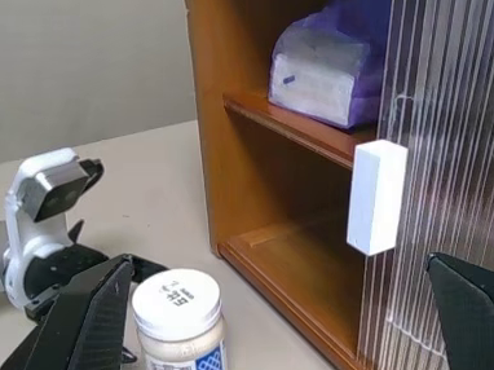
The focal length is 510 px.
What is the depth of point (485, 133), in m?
0.194
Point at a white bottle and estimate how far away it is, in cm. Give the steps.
Pixel: (177, 311)
Endpoints: (139, 338), (223, 332)
Span in pixels = √((223 - 139)² + (338 - 332)²) = 84 px
True span ≈ 4.7 cm
Depth = focal length × true span / span in pixels = 510 × 4.7 / 84 = 28.5 cm
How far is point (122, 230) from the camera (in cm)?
50.6
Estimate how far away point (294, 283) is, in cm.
38.9
